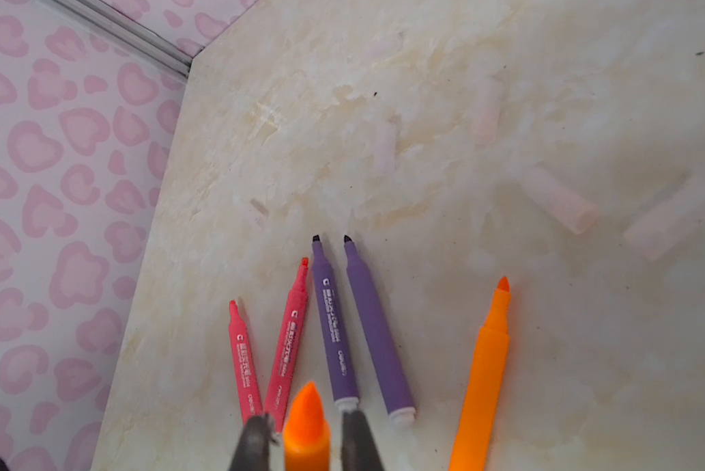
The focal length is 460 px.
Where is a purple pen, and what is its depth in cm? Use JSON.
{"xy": [396, 396], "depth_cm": 25.8}
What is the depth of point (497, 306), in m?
0.234
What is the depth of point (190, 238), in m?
0.552
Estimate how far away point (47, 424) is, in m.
0.612
